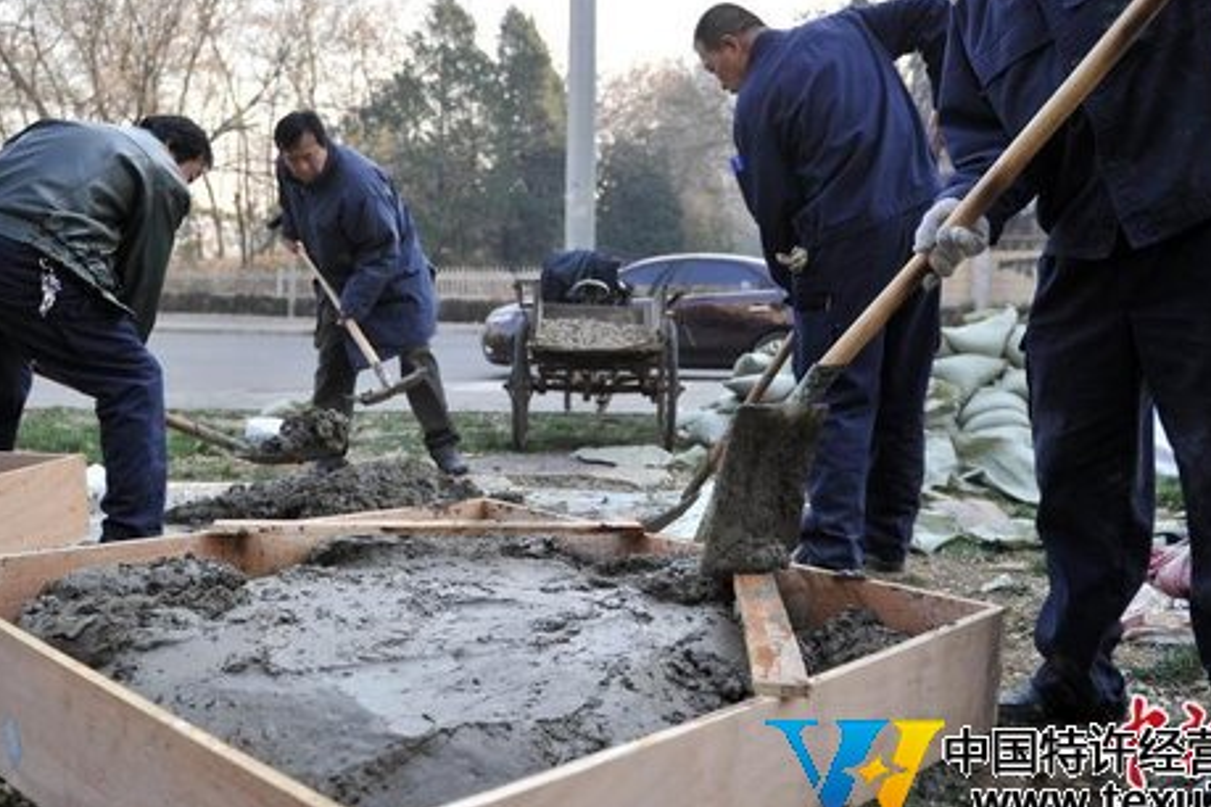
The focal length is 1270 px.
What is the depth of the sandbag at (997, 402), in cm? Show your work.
Edge pixels: (960, 412), (1027, 405)
Actual span: about 36.4 cm
Span in pixels = sqrt((1027 - 960)^2 + (412 - 405)^2) = 67 px
Depth = focal length * actual span / span in pixels = 1270 * 36.4 / 67 = 690.0 cm
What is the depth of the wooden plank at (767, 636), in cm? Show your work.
Edge pixels: (759, 574), (784, 698)
Actual span: about 22.9 cm
Span in pixels = sqrt((784 - 759)^2 + (698 - 574)^2) = 126 px
Depth = focal length * actual span / span in pixels = 1270 * 22.9 / 126 = 230.8 cm
